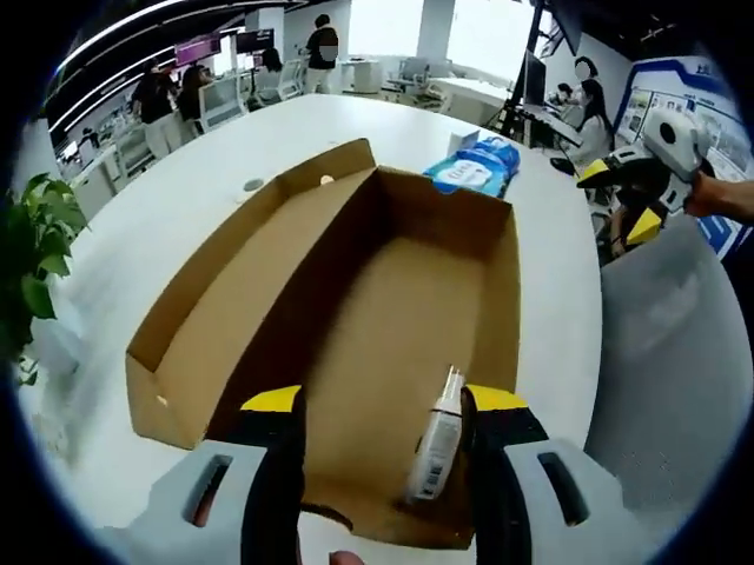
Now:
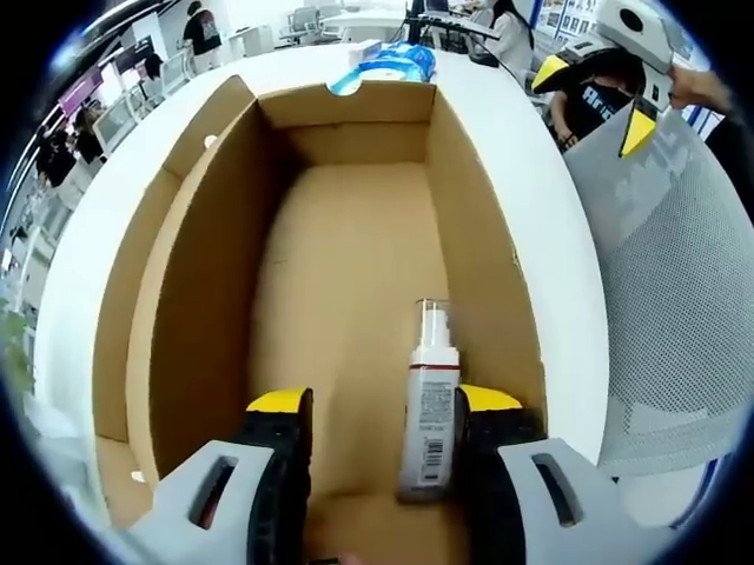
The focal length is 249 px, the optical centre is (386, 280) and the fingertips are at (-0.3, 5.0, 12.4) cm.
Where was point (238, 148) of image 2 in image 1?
[354, 207]
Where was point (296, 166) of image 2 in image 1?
[389, 229]
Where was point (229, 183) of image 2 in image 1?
[339, 231]
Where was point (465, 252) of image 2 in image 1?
[491, 340]
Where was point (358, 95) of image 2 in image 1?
[453, 197]
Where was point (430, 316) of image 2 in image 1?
[453, 378]
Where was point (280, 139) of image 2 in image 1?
[385, 205]
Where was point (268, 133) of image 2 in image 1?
[378, 196]
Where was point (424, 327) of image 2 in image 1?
[447, 385]
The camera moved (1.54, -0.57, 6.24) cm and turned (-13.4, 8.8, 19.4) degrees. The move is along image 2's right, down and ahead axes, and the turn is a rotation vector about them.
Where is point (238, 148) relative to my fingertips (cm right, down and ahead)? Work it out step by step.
Match in image 1: (354, 207)
Lens distortion: too large to triangulate
Depth by eye ≈ 13.8 cm
Right of the camera ≈ -10.7 cm
Down from the camera ≈ -9.5 cm
Offset = (right, down, depth) - fingertips = (-10.7, -9.5, 13.8) - (-0.3, 5.0, 12.4) = (-10.4, -14.5, 1.4) cm
Is that point where the fingertips would close? no
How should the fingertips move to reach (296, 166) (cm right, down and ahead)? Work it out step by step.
Match in image 1: (389, 229)
Lens distortion: too large to triangulate
Depth by eye ≈ 22.1 cm
Right of the camera ≈ -9.1 cm
Down from the camera ≈ -11.5 cm
Offset = (right, down, depth) - fingertips = (-9.1, -11.5, 22.1) - (-0.3, 5.0, 12.4) = (-8.8, -16.5, 9.7) cm
Is that point where the fingertips would close? no
